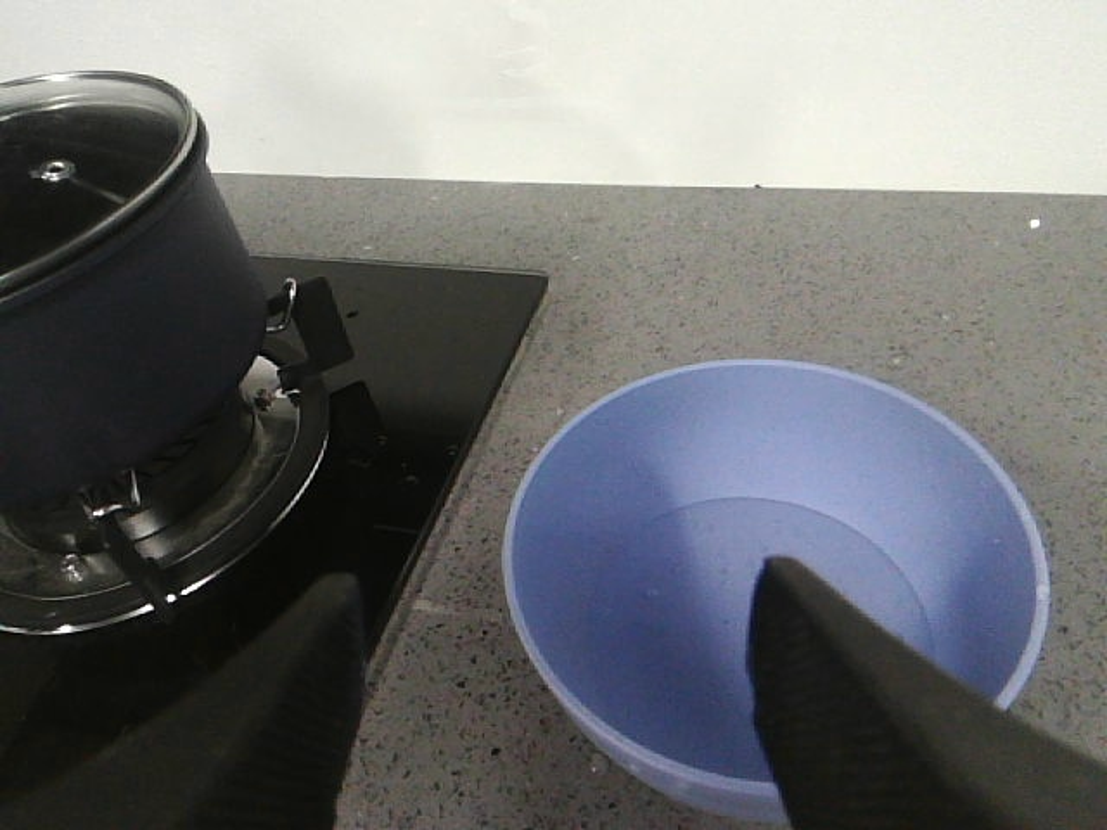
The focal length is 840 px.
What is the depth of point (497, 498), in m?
0.36
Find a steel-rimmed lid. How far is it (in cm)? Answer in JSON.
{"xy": [63, 116], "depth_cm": 33.3}
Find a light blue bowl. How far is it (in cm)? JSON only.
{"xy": [713, 467], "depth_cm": 31.0}
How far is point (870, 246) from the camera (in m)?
0.46
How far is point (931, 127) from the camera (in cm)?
46.2
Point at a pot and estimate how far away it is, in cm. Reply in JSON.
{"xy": [132, 294], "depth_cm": 27.7}
